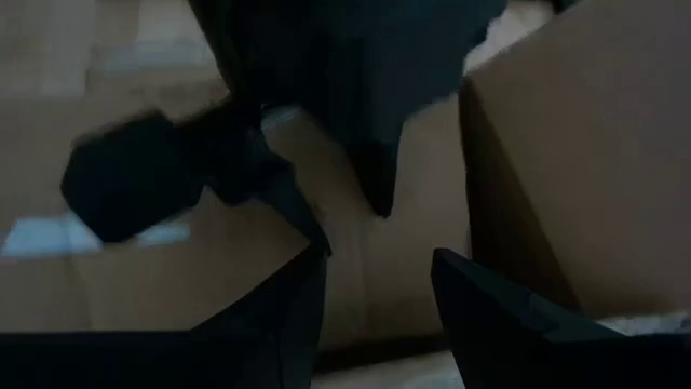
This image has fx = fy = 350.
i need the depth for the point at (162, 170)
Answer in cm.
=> 11.9 cm
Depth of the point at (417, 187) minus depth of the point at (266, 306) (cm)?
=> 18.1 cm
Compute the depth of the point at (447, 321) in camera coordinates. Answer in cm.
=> 9.3 cm
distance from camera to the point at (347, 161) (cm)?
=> 24.7 cm
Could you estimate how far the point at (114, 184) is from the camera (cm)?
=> 11.4 cm
